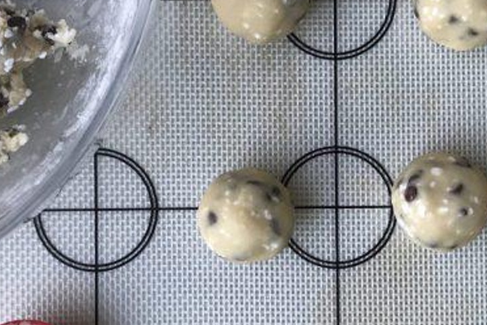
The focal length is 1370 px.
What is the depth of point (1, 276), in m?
0.477
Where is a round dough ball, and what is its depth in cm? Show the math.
Location: (442, 201)
Edge pixels: (397, 178), (485, 223)
Apparent span = sqrt((485 - 397)^2 + (223 - 178)^2) = 99 px
Physical span ≈ 3.4 cm
Depth = focal length * physical span / apparent span = 1370 * 3.4 / 99 = 47.1 cm
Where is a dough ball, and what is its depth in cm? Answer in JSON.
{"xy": [463, 2], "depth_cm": 46.1}
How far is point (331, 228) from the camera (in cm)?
48.1
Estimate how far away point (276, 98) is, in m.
0.481
